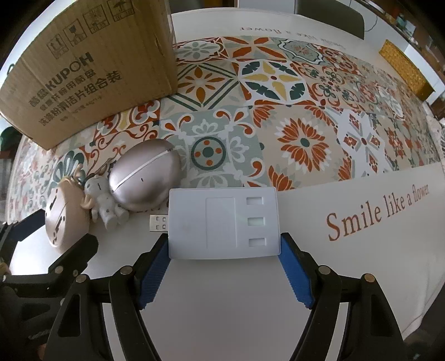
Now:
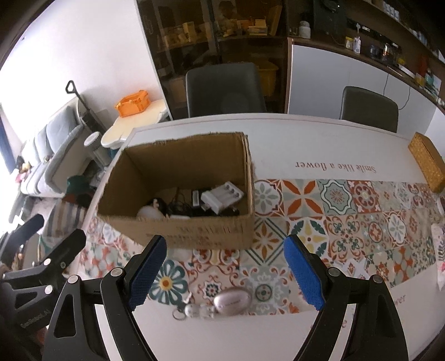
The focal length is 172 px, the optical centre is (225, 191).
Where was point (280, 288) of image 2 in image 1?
[241, 141]
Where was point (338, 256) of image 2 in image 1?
[329, 101]
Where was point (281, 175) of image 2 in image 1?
[221, 34]
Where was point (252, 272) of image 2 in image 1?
[182, 123]
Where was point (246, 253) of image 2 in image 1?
[169, 101]
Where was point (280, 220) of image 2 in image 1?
[222, 63]
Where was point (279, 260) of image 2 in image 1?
[229, 100]
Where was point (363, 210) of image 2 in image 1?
[342, 69]
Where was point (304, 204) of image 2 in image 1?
[257, 50]
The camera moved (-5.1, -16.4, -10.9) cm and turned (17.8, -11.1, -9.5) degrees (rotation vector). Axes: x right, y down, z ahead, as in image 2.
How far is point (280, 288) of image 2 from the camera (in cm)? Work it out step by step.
Same point in image 1: (241, 141)
Lens distortion: too large to triangulate
Estimated depth ≈ 25.6 cm
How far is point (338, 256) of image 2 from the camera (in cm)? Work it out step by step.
Same point in image 1: (329, 101)
Lens distortion: too large to triangulate
Estimated depth ≈ 26.6 cm
